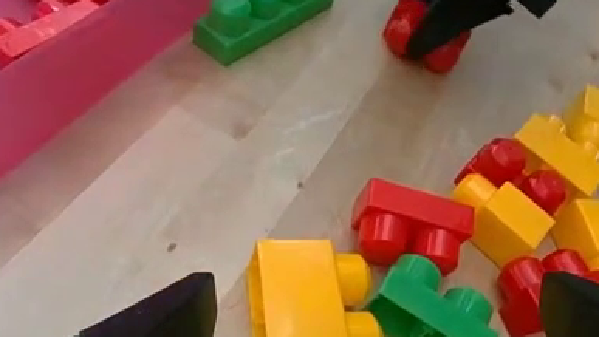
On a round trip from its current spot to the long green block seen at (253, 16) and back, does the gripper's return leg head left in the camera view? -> no
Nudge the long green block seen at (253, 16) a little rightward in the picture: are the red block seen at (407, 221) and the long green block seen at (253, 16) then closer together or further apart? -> closer together
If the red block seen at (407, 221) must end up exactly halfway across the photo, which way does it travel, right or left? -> left
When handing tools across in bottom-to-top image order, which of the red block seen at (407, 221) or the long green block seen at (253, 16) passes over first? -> the red block
